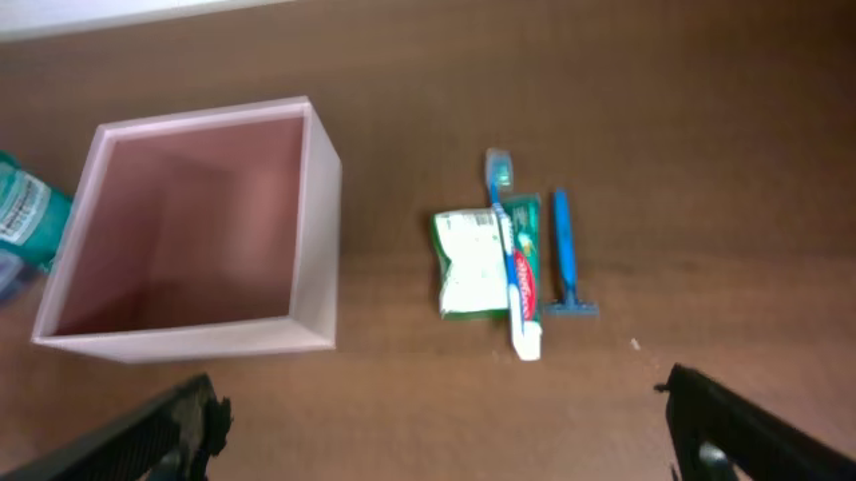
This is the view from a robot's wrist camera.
> is the container at x=194, y=274 farther than 30 centimeters from the gripper fingertips, measured straight-line? Return a boolean.
True
> Left or right in the image: which way should the teal bottle at x=34, y=206 be moved to line up with the gripper?
right
> Does 20 centimeters of forward motion overshoot the teal bottle at x=34, y=206, in terms of where the gripper's fingertips end up? Return a boolean.
False
